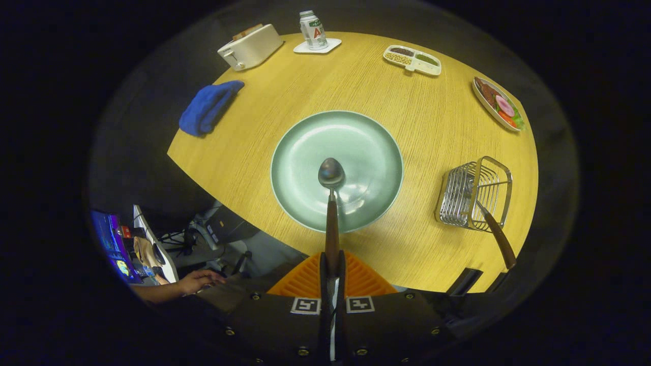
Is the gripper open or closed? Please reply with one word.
Closed

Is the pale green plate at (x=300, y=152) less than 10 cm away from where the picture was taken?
No.

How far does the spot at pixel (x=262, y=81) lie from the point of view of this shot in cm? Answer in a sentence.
The spot at pixel (x=262, y=81) has a depth from the camera of 34.8 cm.

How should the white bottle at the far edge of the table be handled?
It should be grasped gently around its body and kept upright, in case it contains liquid.

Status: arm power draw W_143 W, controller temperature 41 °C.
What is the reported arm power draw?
The reported arm power draw is W_143 W.

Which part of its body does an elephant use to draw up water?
Its trunk

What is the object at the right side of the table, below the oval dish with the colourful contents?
It is a metal wire basket with a utensil resting in it.

